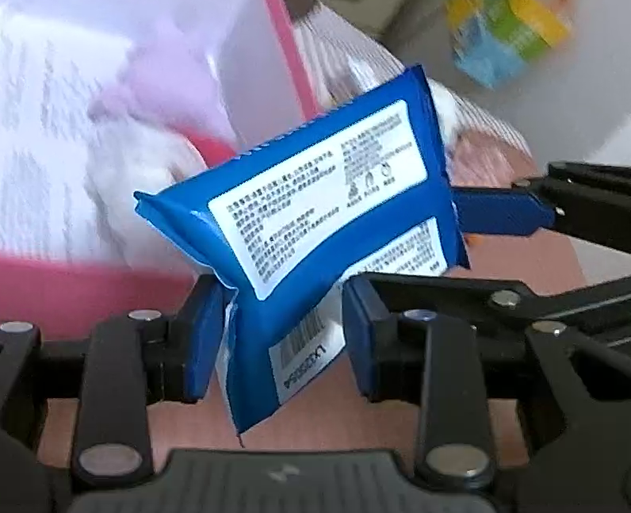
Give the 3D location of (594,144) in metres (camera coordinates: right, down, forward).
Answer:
(0.463, -0.167, 0.887)

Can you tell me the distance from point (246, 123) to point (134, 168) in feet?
0.398

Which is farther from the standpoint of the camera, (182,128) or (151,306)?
(182,128)

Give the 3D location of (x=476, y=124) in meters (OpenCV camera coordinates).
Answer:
(0.193, -0.153, 0.675)

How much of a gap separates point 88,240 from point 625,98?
0.831 m

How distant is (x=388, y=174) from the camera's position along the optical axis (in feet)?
0.635

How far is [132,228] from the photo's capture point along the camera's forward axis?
1.061 ft

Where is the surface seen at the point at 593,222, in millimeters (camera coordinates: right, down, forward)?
(106, -9, 208)

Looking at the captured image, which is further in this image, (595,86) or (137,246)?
(595,86)

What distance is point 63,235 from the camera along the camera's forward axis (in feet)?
1.113

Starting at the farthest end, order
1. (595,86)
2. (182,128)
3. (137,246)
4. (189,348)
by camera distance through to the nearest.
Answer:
1. (595,86)
2. (182,128)
3. (137,246)
4. (189,348)

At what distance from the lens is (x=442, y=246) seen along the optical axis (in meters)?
0.215

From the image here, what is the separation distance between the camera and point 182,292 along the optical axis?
252mm

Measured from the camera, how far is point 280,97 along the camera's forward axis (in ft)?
1.263

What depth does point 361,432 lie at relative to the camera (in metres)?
0.373

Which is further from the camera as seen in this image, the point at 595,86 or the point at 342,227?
the point at 595,86

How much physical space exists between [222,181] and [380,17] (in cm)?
135.6

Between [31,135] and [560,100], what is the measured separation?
34.48 inches

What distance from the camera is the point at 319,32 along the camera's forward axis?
62.6 cm

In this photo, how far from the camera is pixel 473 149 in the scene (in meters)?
0.535

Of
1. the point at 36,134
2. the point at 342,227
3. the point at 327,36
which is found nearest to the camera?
the point at 342,227

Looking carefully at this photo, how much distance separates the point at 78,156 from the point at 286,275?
26.6 cm

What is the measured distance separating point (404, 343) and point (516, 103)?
103.7cm
